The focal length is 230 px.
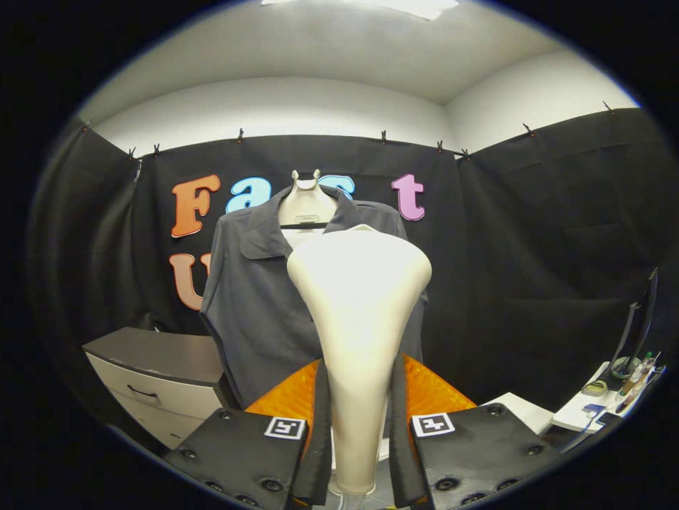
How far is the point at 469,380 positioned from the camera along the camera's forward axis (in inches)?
41.81

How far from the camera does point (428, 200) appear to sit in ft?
3.819

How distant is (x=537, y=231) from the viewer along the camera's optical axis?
0.849 metres

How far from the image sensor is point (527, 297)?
87.5 centimetres

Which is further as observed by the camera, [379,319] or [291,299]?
[291,299]

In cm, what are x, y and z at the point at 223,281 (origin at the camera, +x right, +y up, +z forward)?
(-23.0, -5.7, 41.6)

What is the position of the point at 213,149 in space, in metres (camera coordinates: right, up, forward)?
(-0.713, 0.675, 1.019)

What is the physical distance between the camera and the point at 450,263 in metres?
1.156

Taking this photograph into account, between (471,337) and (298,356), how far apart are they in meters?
1.156

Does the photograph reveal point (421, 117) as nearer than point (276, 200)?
No

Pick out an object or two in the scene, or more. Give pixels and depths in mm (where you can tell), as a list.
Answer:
- pale hanger form (305, 202)
- dark monitor (639, 326)
- garment steamer (359, 312): 131 mm

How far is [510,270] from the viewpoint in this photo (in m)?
0.986

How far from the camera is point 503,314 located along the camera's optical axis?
0.992m

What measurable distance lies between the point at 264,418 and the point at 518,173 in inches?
57.34

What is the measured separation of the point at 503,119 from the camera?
1.246 meters

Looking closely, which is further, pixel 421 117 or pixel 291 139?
pixel 421 117

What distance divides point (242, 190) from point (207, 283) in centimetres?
79.2

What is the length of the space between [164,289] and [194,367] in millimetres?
831
